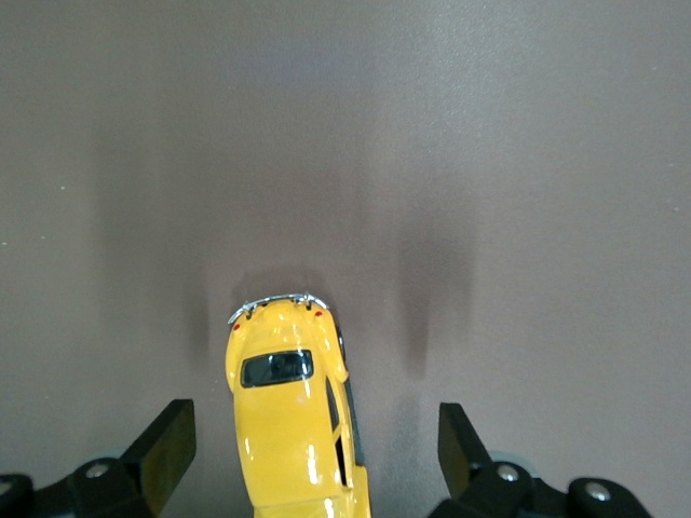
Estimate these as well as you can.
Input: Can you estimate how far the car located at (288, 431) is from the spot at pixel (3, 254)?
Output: 5.7 inches
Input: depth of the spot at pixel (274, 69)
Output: 6.7 inches
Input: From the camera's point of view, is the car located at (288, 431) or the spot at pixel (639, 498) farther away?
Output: The spot at pixel (639, 498)
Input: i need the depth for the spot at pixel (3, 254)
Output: 6.9 inches
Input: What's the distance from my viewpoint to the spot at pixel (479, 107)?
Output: 6.7 inches
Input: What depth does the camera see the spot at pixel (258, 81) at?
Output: 6.7 inches
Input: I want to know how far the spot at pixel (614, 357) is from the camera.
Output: 6.9 inches
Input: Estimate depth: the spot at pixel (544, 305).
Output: 6.9 inches
